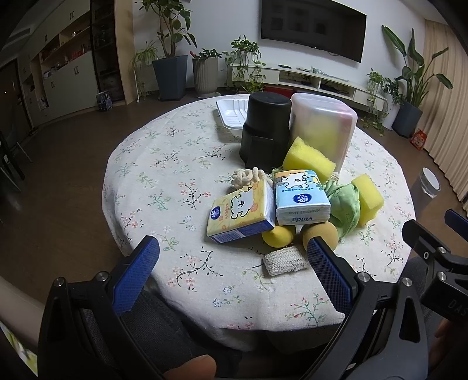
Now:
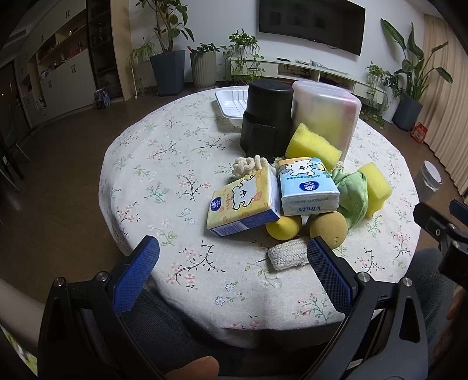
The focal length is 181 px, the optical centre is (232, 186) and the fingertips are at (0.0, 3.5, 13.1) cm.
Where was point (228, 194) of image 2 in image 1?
[227, 204]
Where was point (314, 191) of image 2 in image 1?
[306, 203]
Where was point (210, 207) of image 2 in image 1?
[210, 215]
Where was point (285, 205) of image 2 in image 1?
[279, 216]
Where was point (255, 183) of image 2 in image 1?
[252, 194]
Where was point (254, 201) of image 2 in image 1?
[250, 211]
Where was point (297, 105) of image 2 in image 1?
[295, 118]
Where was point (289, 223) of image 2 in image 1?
[283, 232]
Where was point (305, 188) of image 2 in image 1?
[298, 200]
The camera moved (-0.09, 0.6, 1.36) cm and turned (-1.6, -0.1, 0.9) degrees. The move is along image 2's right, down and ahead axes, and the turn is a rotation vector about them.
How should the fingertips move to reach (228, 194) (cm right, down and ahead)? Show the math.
In image 1: (227, 204)
Lens distortion: small
With the camera's turn undone = (227, 204) rotated by (1.6, 0.1, -0.9) degrees = (228, 199)
Disparity in y = 199 - 194 = 5 px, too small to triangulate
Depth by eye ≈ 19.0 cm
Right of the camera = (x - centre x) * depth / focal length = (228 - 232) * 19.0 / 181 = -0.4 cm
Down from the camera = (y - centre y) * depth / focal length = (194 - 186) * 19.0 / 181 = 0.8 cm
Offset = (right, down, depth) - fingertips = (-0.4, 0.8, 19.0) - (0.0, 3.5, 13.1) = (-0.4, -2.7, 5.9) cm
Would the fingertips close on that exact spot? no
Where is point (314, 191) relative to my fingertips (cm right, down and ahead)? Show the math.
In image 1: (306, 203)
Lens distortion: small
With the camera's turn undone = (306, 203) rotated by (1.6, 0.1, -0.9) degrees = (306, 197)
Disparity in x = 306 - 314 = -8 px, too small to triangulate
Depth by eye ≈ 14.5 cm
Right of the camera ≈ 7.0 cm
Down from the camera ≈ 0.4 cm
Offset = (right, down, depth) - fingertips = (7.0, 0.4, 14.5) - (0.0, 3.5, 13.1) = (7.0, -3.1, 1.4) cm
Would the fingertips close on that exact spot? no
